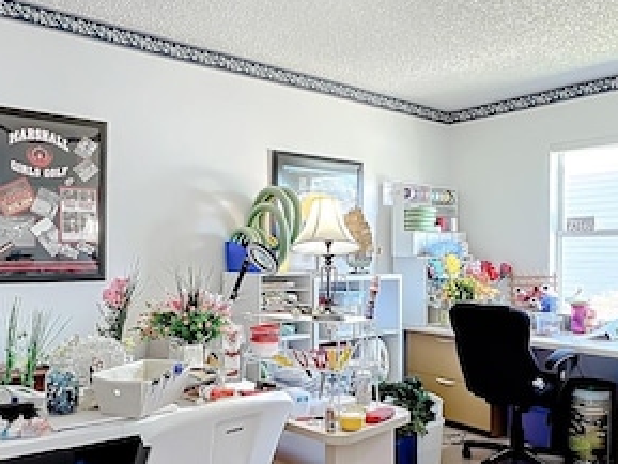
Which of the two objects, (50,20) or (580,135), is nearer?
(50,20)

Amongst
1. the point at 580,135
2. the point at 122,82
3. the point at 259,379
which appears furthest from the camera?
the point at 580,135

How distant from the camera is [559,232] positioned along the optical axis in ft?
13.6

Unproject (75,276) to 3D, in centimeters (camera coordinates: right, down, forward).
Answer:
(-118, 23, 300)

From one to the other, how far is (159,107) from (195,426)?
2.22 m

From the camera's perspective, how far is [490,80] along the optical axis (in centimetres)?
394

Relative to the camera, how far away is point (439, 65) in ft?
12.0

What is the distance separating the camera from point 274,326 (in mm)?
2900

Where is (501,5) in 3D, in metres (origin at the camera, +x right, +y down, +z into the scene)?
(0.91, -1.06, 2.74)

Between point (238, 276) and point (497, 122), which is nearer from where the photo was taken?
point (238, 276)

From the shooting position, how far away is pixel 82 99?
10.0 feet

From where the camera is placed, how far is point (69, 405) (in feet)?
6.40

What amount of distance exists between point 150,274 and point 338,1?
1.73 meters

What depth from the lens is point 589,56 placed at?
3.42m

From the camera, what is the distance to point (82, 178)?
3022mm

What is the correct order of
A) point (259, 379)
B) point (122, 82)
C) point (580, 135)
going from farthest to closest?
1. point (580, 135)
2. point (122, 82)
3. point (259, 379)

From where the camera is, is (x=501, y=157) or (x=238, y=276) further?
(x=501, y=157)

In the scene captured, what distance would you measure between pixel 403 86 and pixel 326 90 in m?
0.56

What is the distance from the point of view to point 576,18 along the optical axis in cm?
286

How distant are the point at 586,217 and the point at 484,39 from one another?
62.6 inches

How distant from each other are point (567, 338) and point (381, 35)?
7.07 feet

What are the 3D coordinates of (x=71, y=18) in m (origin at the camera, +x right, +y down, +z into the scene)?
(-1.18, -1.07, 3.03)

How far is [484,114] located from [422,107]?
49 centimetres
